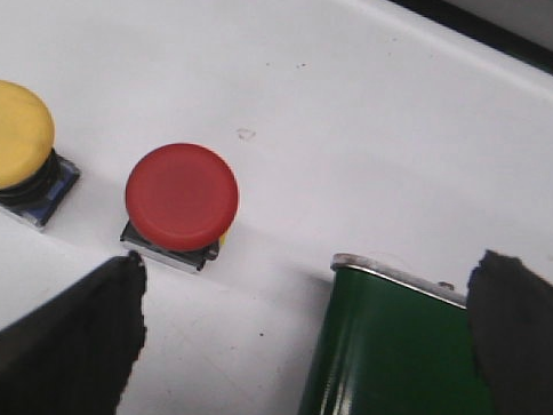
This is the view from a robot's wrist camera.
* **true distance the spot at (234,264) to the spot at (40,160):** 10.6 centimetres
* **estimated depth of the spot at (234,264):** 27.0 centimetres
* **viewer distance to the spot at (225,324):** 26.3 centimetres
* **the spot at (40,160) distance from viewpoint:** 19.3 centimetres
